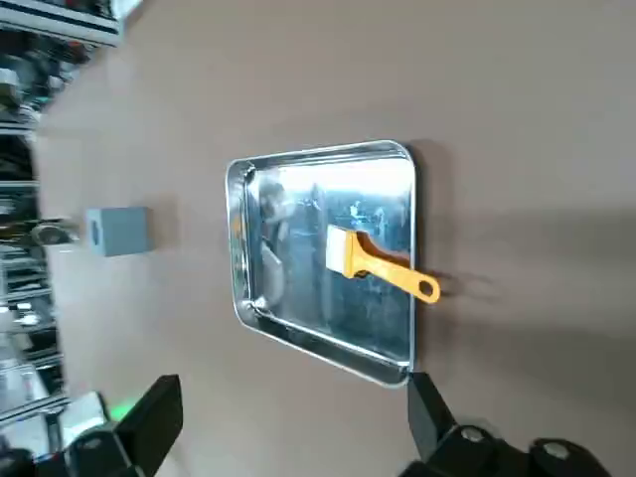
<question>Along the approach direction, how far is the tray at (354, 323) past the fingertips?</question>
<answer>roughly 21.2 cm</answer>
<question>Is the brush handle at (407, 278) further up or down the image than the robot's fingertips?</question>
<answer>up</answer>
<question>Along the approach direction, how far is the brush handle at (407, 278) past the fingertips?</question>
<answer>roughly 13.7 cm</answer>
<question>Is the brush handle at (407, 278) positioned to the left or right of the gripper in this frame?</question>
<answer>right</answer>
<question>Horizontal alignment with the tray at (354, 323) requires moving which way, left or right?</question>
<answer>right</answer>
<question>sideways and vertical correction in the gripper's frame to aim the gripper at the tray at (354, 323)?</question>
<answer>right: 4.1 cm and down: 5.1 cm</answer>
